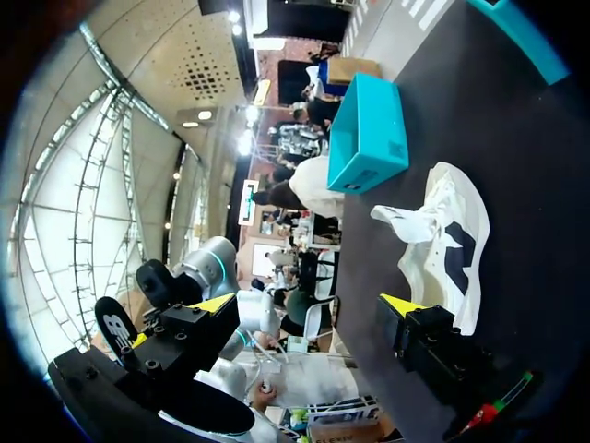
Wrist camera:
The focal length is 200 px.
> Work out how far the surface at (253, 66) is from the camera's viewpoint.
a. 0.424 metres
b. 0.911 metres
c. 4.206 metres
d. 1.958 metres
c. 4.206 metres
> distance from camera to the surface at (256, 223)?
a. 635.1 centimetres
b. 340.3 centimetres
a. 635.1 centimetres
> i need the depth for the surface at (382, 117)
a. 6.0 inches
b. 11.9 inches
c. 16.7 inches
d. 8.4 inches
c. 16.7 inches
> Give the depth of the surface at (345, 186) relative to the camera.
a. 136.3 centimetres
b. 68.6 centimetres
b. 68.6 centimetres
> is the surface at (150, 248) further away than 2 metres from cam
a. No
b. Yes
b. Yes
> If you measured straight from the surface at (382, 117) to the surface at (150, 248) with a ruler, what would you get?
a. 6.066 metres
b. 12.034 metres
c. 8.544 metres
a. 6.066 metres
